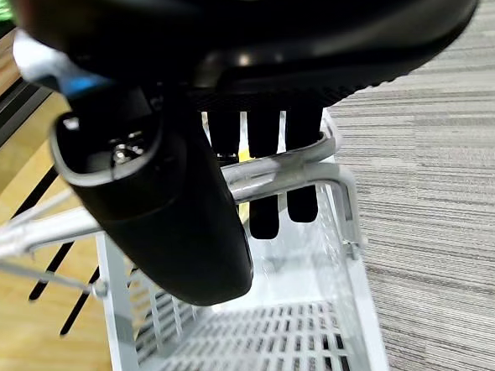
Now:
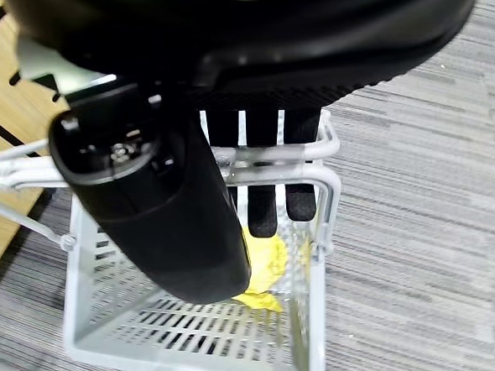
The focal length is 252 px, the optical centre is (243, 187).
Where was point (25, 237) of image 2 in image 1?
hidden
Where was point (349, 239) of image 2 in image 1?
[493, 252]
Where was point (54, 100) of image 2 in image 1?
hidden
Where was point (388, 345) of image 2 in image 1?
out of view
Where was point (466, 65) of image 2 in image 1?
out of view
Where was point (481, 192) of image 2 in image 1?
out of view
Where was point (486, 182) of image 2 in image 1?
out of view
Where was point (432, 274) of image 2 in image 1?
out of view
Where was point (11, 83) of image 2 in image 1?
hidden
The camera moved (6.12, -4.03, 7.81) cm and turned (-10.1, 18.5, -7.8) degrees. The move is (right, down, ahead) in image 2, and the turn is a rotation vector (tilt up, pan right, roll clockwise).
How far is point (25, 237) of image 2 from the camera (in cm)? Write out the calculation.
Match in image 1: hidden, so can't triangulate
Depth by eye ≈ 62.8 cm
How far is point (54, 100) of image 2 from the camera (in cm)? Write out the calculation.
Match in image 1: hidden, so can't triangulate
Depth by eye ≈ 57.9 cm
